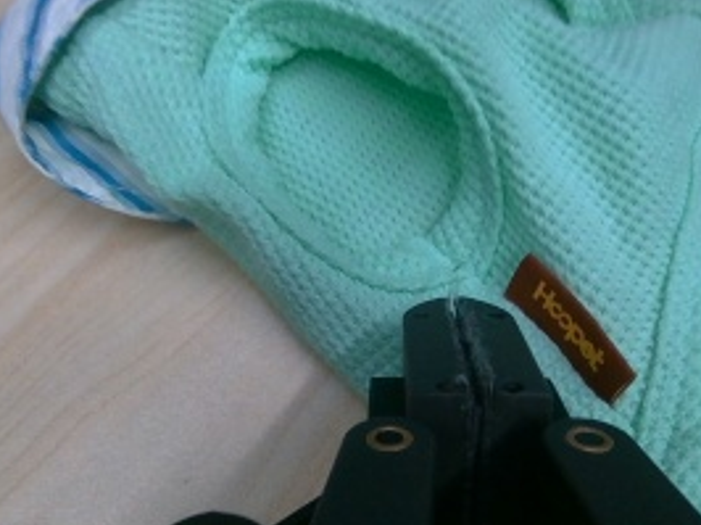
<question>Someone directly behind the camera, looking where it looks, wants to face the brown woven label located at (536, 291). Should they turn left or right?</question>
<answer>right</answer>
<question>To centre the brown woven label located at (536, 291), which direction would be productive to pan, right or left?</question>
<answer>right</answer>
